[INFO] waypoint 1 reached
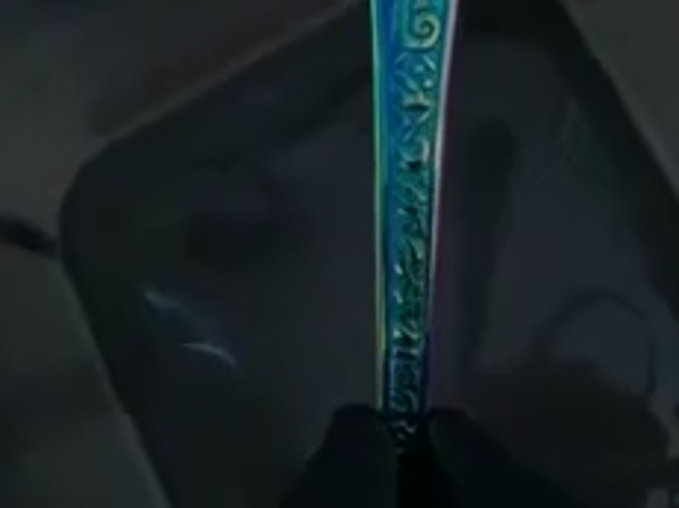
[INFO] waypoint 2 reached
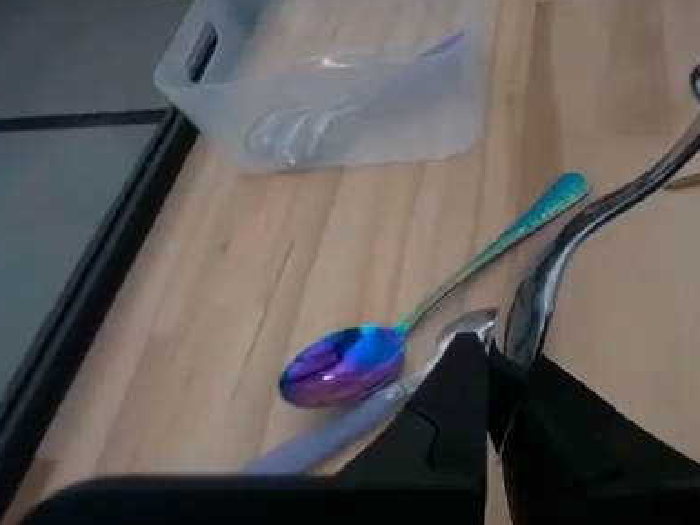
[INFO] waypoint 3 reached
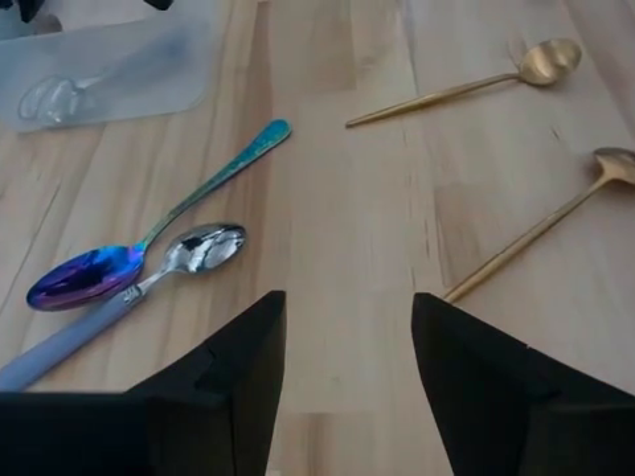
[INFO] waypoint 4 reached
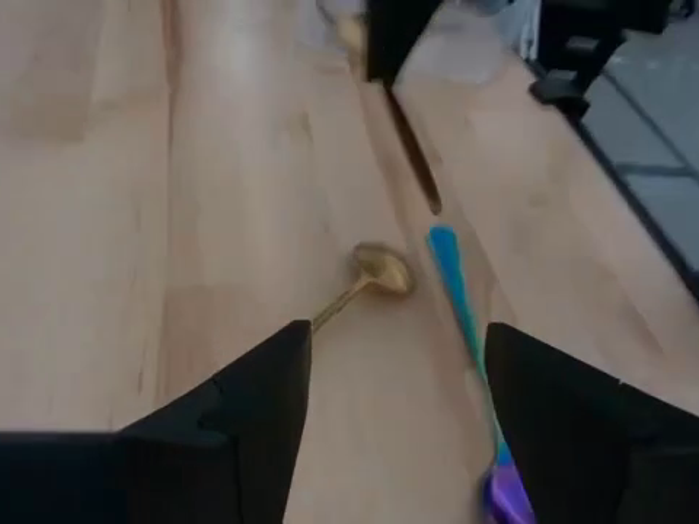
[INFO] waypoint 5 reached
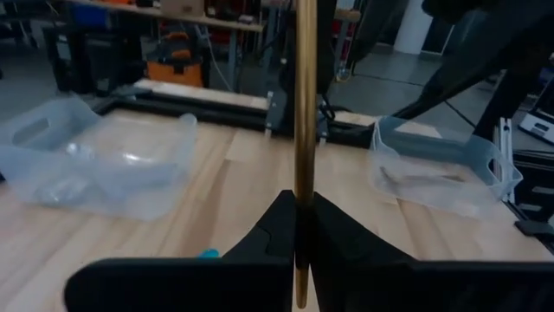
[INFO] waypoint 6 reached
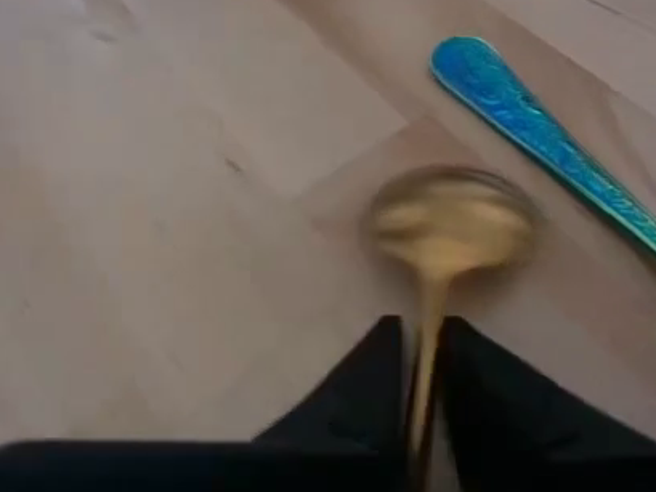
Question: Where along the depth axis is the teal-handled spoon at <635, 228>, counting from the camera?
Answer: 0.097 meters

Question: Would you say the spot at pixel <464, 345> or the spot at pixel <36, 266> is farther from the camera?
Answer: The spot at pixel <36, 266>

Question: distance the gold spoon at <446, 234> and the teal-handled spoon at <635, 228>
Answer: 0.038 meters

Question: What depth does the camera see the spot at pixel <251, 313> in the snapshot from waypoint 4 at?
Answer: 0.232 meters

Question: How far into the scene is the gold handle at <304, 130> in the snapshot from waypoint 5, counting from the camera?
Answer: 0.086 meters

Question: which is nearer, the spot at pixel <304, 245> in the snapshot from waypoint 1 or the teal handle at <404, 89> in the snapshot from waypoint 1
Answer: The teal handle at <404, 89> in the snapshot from waypoint 1

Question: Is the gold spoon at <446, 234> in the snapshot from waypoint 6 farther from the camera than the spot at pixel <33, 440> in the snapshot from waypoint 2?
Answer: No

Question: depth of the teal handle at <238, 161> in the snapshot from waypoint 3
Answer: 0.310 meters

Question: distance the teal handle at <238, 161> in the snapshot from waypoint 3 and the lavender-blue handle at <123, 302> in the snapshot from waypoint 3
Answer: 0.124 meters

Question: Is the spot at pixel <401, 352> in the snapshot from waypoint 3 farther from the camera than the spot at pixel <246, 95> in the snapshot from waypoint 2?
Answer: No

